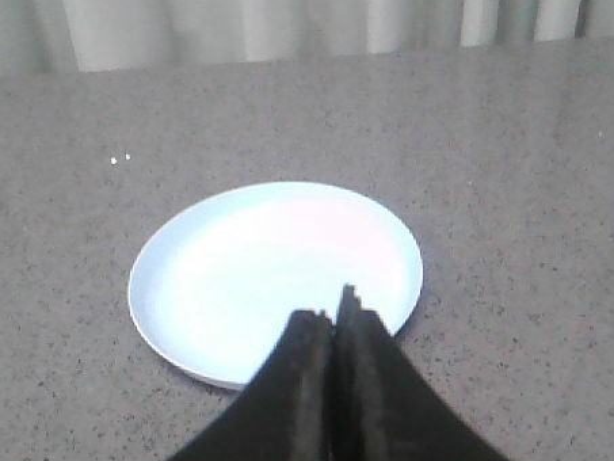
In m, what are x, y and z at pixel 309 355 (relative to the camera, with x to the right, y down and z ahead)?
(0.000, 0.019, 0.101)

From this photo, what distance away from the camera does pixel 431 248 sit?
18.07 inches

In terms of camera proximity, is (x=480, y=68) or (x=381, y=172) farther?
(x=480, y=68)

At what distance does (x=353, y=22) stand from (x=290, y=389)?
668 mm

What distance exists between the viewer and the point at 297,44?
713 mm

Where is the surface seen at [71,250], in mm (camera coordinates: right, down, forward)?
(-166, 14, 480)

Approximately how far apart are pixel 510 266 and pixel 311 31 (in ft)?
1.277

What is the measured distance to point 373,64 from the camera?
686 millimetres

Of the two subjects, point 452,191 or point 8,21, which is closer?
point 452,191

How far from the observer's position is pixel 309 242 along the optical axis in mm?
470

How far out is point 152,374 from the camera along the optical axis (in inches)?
15.31

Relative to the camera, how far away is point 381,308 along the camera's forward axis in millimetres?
413

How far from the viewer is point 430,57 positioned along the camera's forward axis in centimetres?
69.4

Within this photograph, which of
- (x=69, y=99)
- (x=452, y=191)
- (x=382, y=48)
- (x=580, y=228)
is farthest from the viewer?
(x=382, y=48)

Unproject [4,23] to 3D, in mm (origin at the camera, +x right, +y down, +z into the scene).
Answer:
(-305, -210, 686)

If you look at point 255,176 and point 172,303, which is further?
point 255,176

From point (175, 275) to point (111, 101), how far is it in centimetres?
27.7

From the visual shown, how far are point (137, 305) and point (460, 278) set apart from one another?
0.204 metres

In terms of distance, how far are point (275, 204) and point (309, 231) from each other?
3.5 centimetres

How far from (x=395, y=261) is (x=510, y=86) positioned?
11.43 inches

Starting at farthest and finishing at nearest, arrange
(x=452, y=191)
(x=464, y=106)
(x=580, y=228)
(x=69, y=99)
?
1. (x=69, y=99)
2. (x=464, y=106)
3. (x=452, y=191)
4. (x=580, y=228)

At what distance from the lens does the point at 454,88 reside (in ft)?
2.091

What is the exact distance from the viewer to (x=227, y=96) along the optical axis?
0.646m
